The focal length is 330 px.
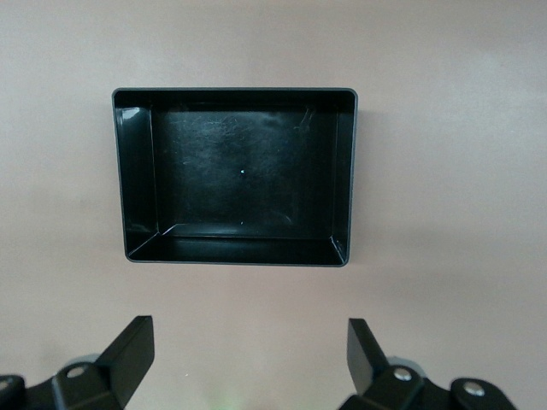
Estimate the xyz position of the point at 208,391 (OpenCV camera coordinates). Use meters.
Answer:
(-0.130, 0.357, 0.632)

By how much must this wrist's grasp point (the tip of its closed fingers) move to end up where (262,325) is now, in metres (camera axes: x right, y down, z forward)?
(-0.012, 0.155, 0.433)

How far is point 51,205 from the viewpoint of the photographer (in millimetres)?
567

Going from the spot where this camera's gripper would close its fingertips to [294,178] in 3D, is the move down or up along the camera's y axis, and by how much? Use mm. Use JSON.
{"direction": "up", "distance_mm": 106}

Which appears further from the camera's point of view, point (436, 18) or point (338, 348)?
point (338, 348)

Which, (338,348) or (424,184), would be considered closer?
(424,184)

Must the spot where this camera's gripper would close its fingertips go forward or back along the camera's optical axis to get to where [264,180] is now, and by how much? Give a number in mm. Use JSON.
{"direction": "forward", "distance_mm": 378}

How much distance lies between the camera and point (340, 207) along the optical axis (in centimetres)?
50.7

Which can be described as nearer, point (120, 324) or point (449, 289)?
point (449, 289)

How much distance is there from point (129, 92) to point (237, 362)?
49.3cm

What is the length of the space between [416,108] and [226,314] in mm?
471

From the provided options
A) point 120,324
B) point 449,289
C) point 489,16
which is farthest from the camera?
point 120,324

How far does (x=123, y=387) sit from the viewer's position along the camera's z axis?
0.120m

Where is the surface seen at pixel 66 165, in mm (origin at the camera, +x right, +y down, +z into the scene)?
(-352, -69, 551)

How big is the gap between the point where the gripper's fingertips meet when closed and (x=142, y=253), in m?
0.370

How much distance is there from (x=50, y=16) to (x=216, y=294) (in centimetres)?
51.5

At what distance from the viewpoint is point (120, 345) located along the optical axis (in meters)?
0.122

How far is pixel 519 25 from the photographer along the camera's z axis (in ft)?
1.569

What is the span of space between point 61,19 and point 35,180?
10.33 inches

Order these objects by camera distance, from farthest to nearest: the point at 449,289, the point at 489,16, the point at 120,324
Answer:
the point at 120,324
the point at 449,289
the point at 489,16

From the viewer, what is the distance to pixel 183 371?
0.625 meters

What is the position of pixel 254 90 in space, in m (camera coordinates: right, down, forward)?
(-0.028, -0.151, 0.428)

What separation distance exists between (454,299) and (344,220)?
0.872 ft

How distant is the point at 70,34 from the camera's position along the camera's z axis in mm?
507

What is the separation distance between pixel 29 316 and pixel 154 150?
403 millimetres

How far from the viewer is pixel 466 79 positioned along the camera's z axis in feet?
1.629

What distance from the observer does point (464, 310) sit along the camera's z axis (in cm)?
57.3
